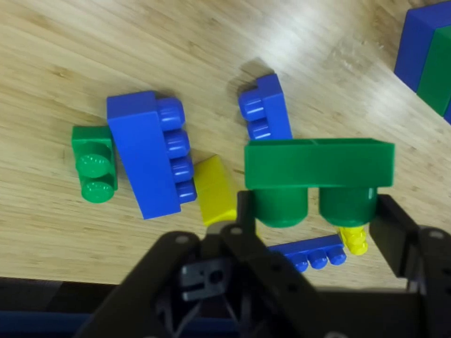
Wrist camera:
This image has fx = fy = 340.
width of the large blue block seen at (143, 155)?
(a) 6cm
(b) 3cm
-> (a) 6cm
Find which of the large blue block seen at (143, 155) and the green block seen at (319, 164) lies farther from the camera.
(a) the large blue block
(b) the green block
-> (a) the large blue block
